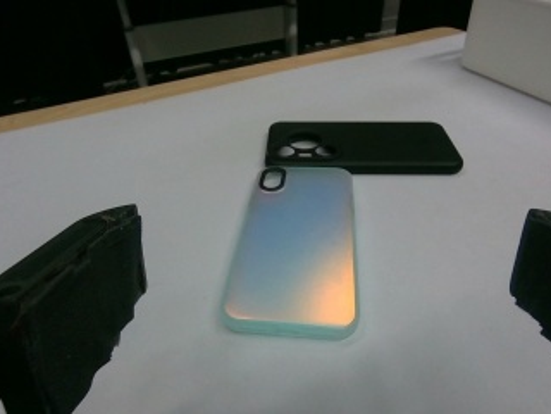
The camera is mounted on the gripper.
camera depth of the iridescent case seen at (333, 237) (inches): 9
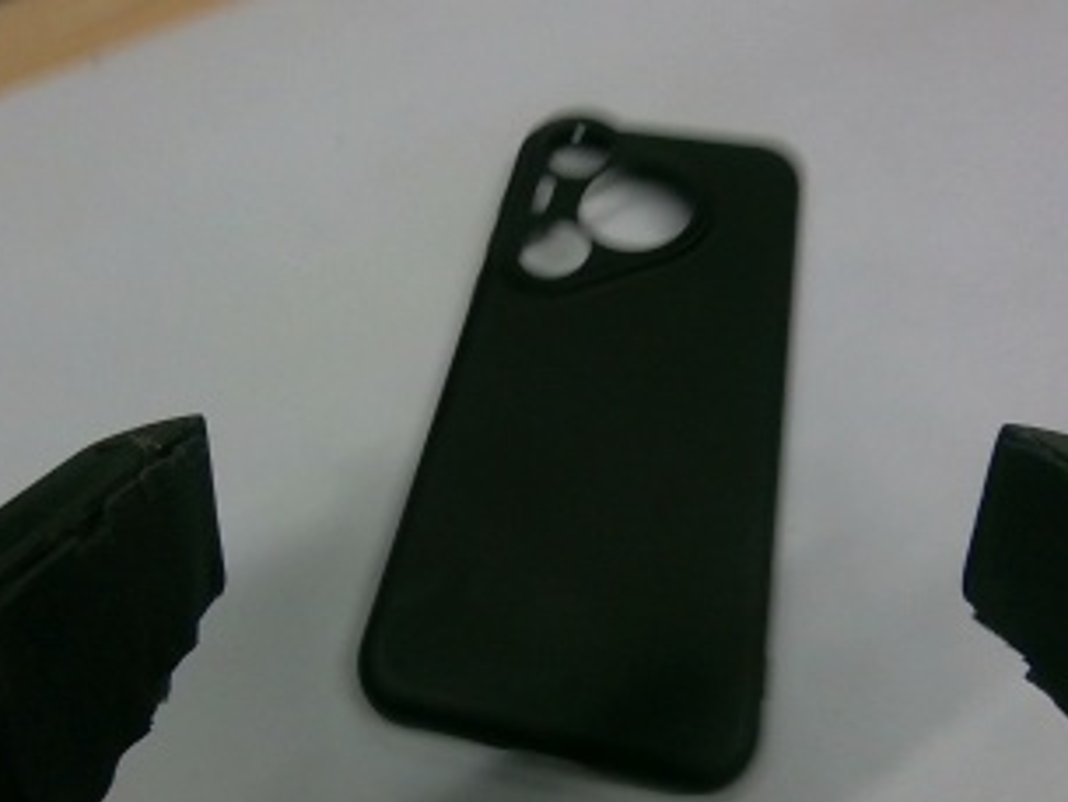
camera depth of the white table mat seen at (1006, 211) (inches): 8
